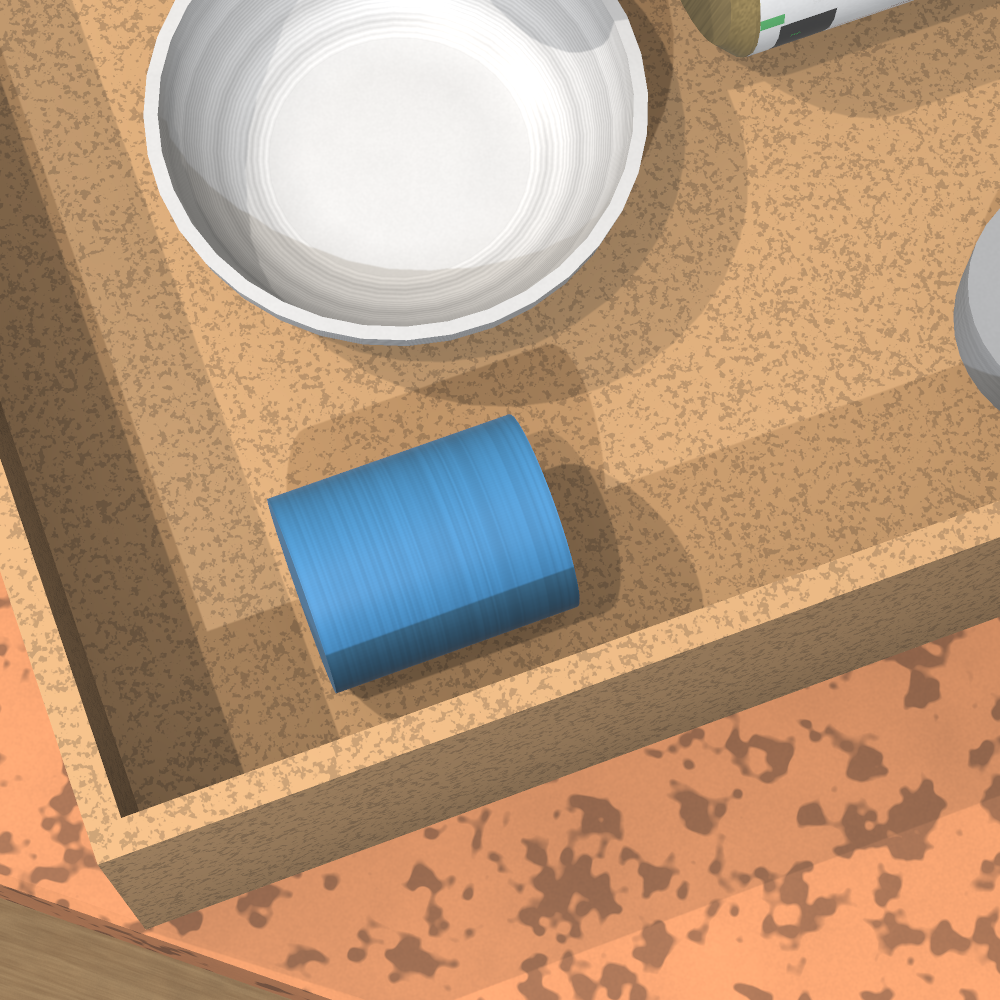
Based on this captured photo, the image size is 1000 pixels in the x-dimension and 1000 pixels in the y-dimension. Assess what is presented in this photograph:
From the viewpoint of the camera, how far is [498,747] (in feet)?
1.740

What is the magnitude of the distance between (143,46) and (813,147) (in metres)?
0.151

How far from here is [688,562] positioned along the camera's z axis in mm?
592

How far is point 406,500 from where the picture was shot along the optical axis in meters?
0.552

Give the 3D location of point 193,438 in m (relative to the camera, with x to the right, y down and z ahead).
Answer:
(-0.066, -0.013, 0.599)

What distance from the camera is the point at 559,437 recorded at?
600 mm

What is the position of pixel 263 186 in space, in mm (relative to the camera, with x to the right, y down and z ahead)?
(-52, -69, 611)

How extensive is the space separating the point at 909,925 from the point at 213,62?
0.237 m

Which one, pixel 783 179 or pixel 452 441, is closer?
pixel 452 441

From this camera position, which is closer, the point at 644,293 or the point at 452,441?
the point at 452,441

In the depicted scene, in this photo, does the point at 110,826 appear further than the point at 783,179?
No

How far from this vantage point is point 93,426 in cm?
60.0

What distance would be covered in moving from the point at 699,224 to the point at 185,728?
0.157 meters

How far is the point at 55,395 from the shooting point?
60.2 cm

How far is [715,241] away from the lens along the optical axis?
0.614 m

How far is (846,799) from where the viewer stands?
0.579m

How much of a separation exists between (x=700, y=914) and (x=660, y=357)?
0.120 m
